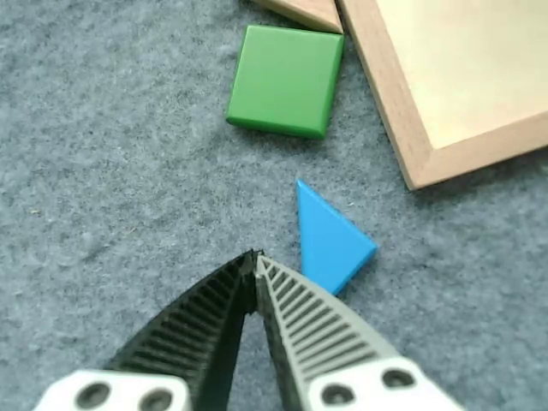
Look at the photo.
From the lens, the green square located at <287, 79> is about 13.2 centimetres away.
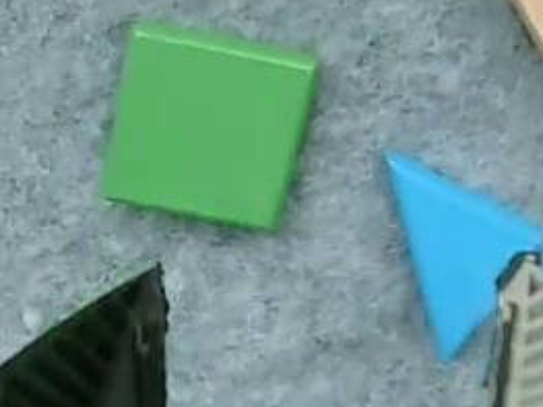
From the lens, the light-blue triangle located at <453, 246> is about 18.5 centimetres away.
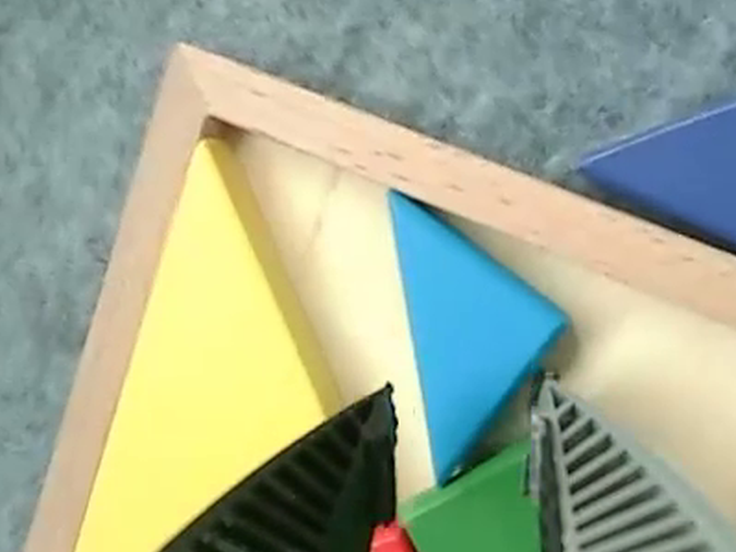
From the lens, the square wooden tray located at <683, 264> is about 11.8 centimetres away.
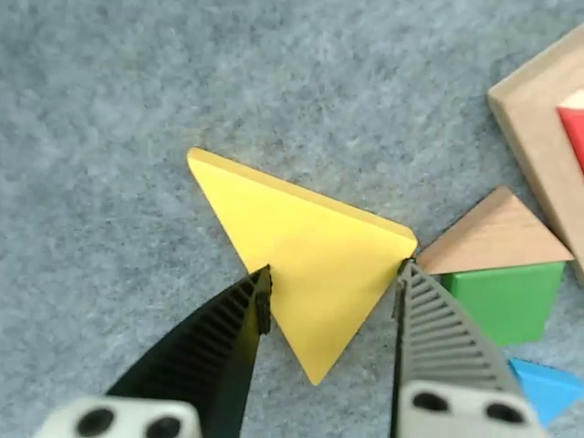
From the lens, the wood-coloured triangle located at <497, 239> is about 11.8 centimetres away.
